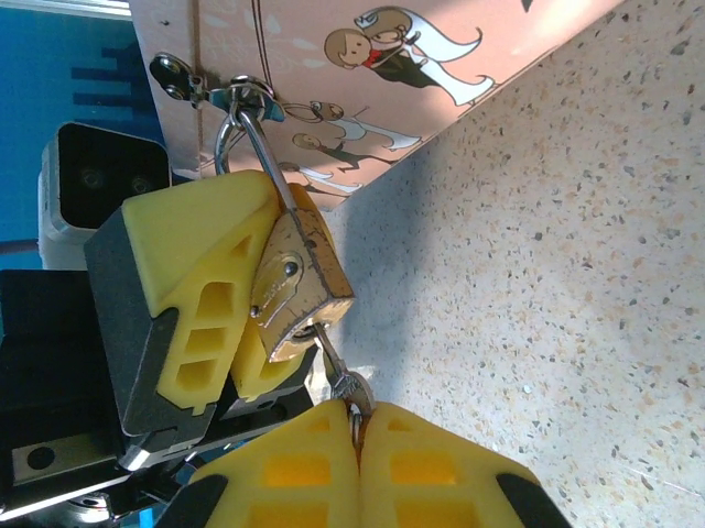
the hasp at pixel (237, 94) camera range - 118 millimeters
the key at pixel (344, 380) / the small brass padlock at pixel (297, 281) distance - 24 millimeters
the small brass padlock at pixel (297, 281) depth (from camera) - 95 millimeters
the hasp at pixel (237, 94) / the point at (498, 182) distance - 115 millimeters
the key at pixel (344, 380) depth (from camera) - 94 millimeters
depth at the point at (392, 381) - 305 millimeters
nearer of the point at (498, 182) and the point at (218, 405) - The point at (218, 405)
